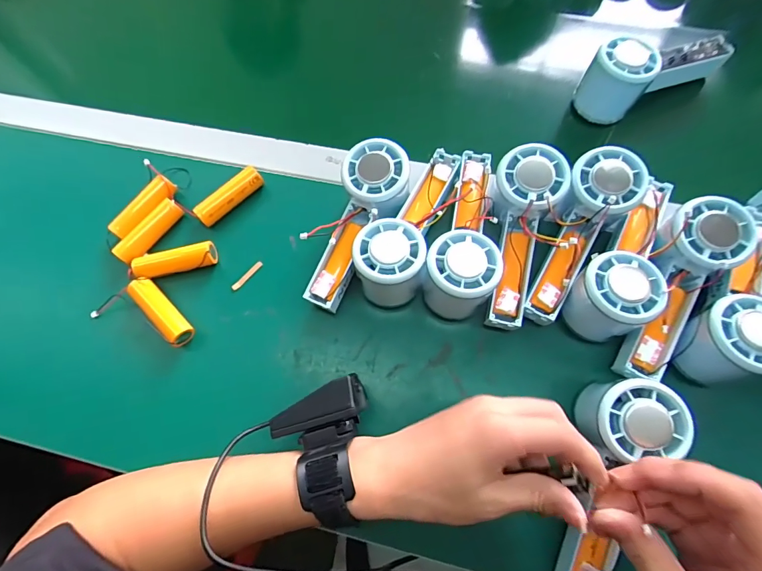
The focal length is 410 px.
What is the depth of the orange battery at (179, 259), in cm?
37.7
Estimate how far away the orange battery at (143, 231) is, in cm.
38.9
